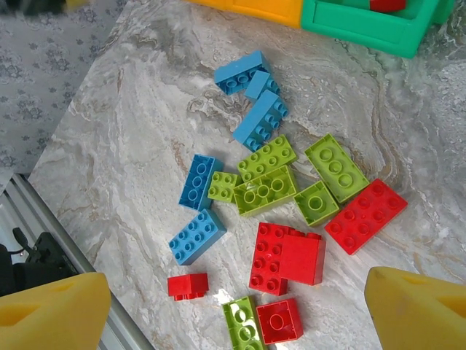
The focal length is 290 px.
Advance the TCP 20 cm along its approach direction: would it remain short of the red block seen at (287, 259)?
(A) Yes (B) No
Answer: B
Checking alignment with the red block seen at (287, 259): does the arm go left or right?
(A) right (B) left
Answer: A
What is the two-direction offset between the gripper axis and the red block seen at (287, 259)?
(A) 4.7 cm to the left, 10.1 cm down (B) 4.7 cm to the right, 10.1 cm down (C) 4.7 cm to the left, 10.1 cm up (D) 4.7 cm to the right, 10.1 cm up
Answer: B
